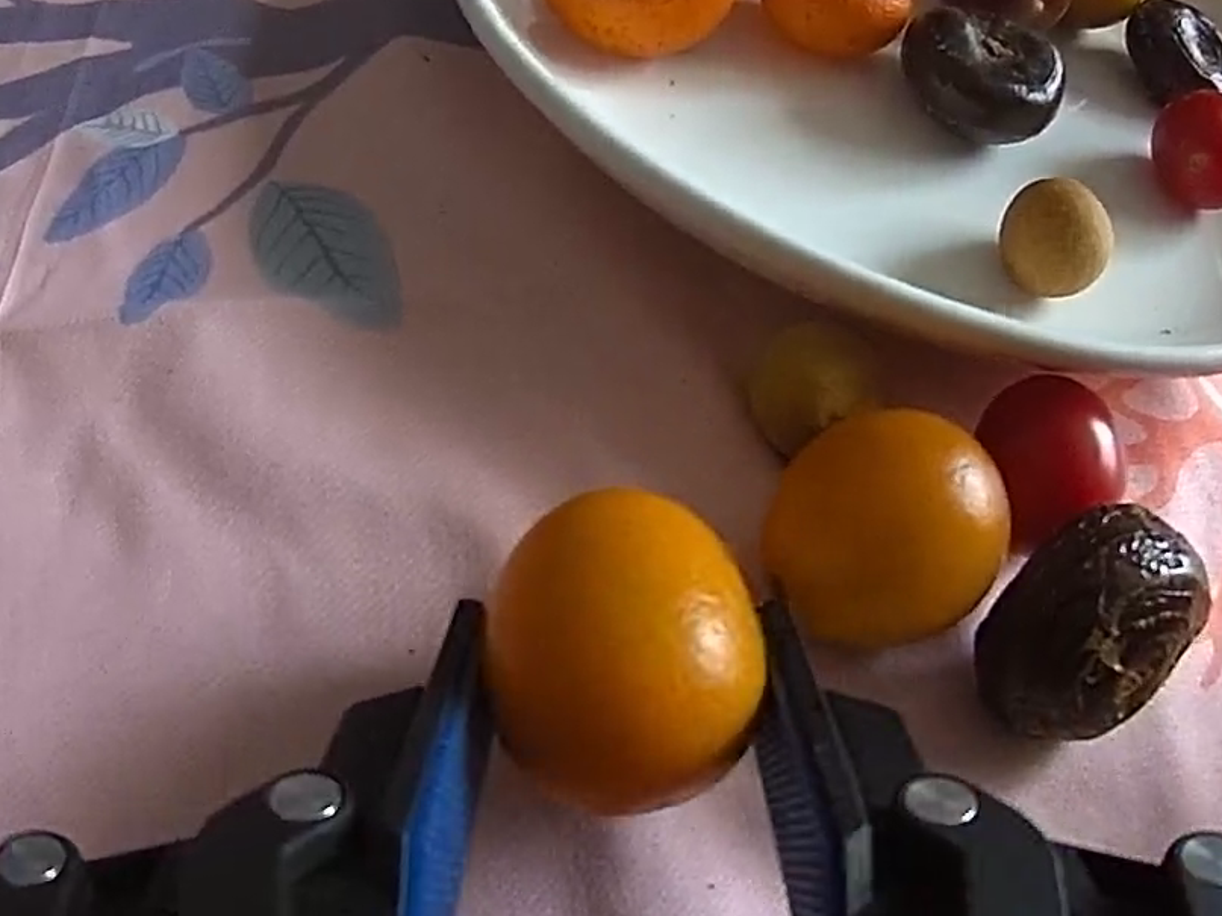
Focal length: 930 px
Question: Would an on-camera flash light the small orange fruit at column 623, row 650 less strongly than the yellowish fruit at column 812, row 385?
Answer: no

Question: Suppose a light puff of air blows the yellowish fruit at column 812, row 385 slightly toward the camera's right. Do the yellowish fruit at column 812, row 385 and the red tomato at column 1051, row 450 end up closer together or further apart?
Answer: closer together

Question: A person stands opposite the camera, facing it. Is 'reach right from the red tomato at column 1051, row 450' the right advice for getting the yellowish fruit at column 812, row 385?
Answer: yes

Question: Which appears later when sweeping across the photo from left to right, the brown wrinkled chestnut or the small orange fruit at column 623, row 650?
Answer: the brown wrinkled chestnut

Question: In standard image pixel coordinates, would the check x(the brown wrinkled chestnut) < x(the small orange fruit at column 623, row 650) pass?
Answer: no

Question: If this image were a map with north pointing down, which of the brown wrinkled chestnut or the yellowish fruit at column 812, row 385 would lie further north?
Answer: the brown wrinkled chestnut

